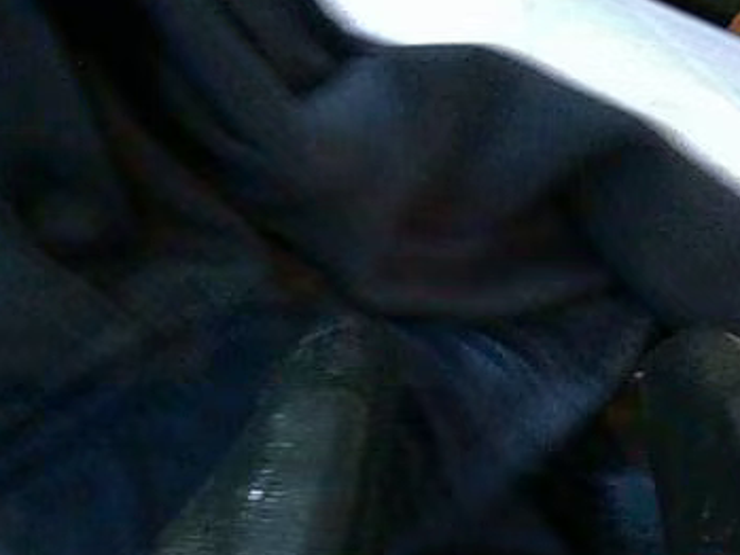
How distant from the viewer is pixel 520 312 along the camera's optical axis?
0.114 metres

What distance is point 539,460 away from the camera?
10.5 cm

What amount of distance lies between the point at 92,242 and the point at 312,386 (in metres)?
0.040

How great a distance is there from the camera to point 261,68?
10.2cm

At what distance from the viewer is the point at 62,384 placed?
10.0 centimetres

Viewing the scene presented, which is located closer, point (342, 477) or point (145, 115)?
point (342, 477)

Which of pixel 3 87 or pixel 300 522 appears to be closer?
pixel 300 522

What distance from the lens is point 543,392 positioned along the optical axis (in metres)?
0.109

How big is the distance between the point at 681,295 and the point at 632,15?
0.574 meters

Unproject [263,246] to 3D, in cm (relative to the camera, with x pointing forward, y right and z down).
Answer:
(10.8, -1.3, -0.4)

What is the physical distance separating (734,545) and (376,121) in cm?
6.4

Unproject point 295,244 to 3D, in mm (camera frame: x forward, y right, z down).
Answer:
(109, -9, -4)

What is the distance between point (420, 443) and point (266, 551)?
0.155 feet

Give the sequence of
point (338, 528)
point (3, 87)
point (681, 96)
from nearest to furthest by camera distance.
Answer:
point (338, 528) → point (3, 87) → point (681, 96)

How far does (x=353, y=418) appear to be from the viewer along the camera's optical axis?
0.067 metres

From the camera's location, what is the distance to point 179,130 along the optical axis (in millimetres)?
103

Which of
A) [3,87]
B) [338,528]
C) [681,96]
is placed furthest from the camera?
[681,96]

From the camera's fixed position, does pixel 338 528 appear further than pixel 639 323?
No

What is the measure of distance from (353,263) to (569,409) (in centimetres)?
3.3

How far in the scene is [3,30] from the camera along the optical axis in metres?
0.087

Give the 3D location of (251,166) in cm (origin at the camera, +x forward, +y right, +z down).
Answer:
(10.3, -1.3, -1.3)

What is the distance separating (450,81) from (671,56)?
0.517 metres

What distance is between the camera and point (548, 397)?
0.109 meters
